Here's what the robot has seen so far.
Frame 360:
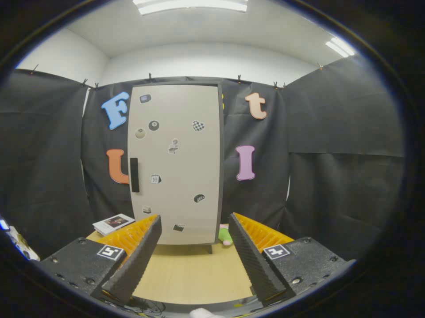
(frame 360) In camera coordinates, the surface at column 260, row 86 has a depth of 45.2 inches.
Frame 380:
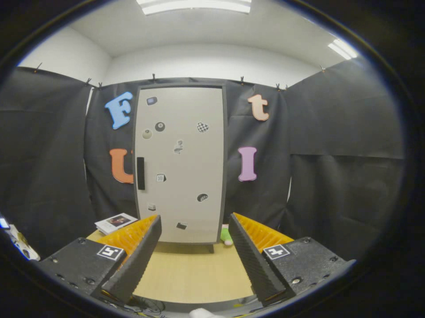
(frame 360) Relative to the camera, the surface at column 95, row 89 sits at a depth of 35.9 inches.
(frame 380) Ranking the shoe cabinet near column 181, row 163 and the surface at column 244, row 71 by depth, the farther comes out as the surface at column 244, row 71.
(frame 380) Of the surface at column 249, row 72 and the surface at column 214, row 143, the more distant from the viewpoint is the surface at column 249, row 72.
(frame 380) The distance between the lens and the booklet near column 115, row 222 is 25.8 inches.
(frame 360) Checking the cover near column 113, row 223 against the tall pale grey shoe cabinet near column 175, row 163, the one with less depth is the tall pale grey shoe cabinet.
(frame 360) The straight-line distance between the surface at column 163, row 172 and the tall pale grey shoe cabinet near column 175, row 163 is 2.5 inches.
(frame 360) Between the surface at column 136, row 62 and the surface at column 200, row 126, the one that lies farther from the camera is the surface at column 136, row 62.
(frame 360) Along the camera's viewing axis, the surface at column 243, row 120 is 44.3 inches out.
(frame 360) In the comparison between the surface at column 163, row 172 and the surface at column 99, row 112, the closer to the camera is the surface at column 163, row 172.
